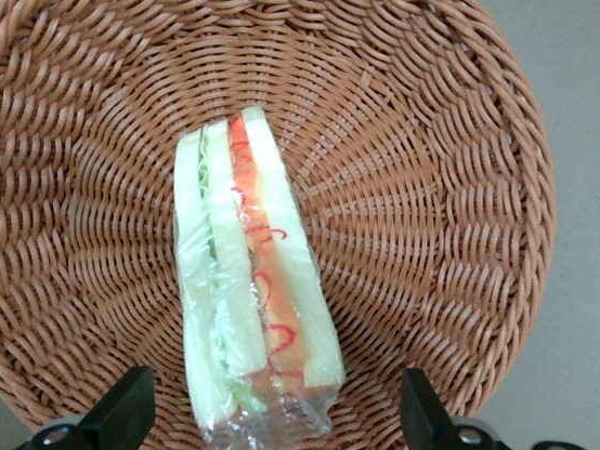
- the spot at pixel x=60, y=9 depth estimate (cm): 19.6
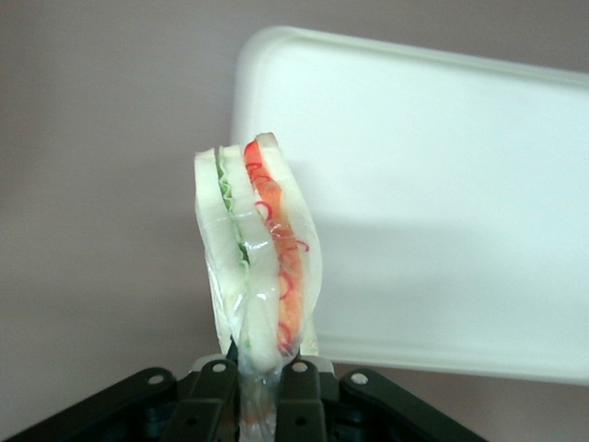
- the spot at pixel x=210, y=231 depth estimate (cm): 13.3
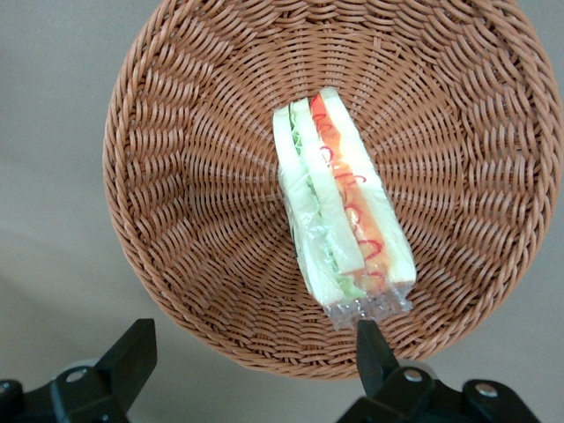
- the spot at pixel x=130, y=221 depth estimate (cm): 23.8
